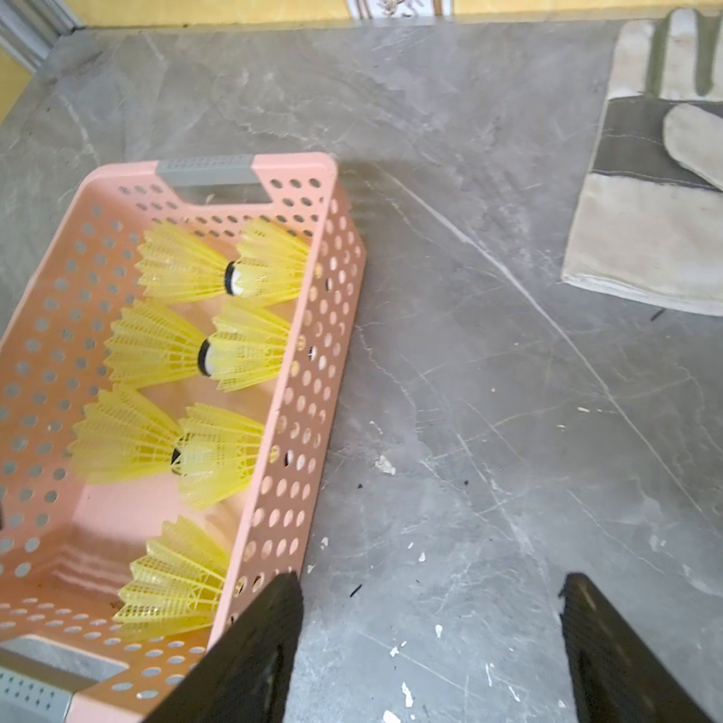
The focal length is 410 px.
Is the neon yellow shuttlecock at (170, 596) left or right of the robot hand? left
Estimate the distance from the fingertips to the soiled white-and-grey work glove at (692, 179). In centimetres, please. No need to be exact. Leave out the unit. 33
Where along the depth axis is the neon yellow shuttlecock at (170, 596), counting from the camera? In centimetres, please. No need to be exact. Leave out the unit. 23
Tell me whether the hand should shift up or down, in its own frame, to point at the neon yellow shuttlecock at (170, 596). down
